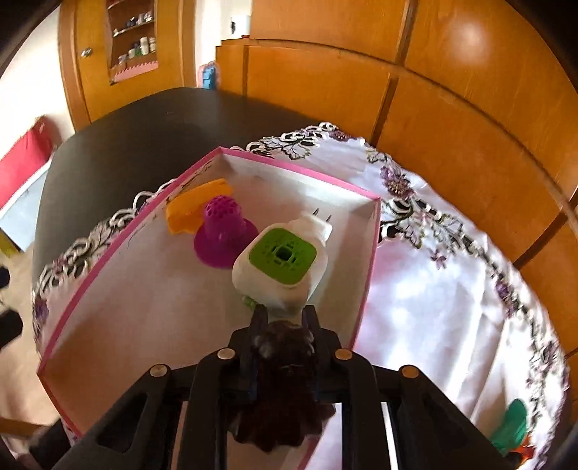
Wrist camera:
Who's farther from the camera here, point <317, 352> or point <193, 338>? point <193, 338>
Who's farther from the camera here, point <359, 218> or point <407, 132>? point <407, 132>
Who's farther from the camera here, point <422, 324> or point <301, 128>? point <301, 128>
How far is point <283, 405> from me, looking through this camera? A rough figure will do. 7 cm
